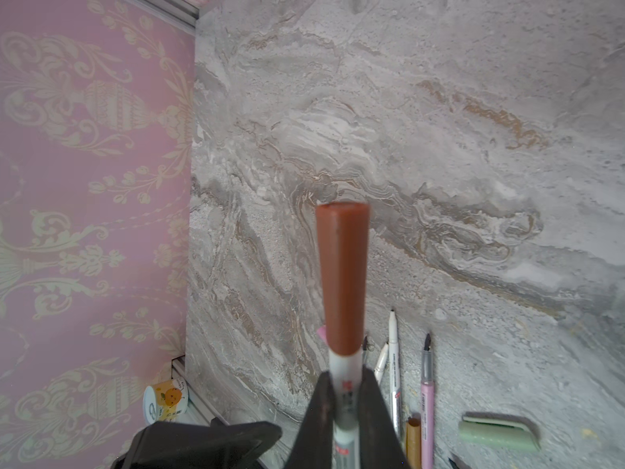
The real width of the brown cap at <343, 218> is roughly 11 mm.
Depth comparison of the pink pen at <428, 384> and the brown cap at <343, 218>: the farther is the pink pen.
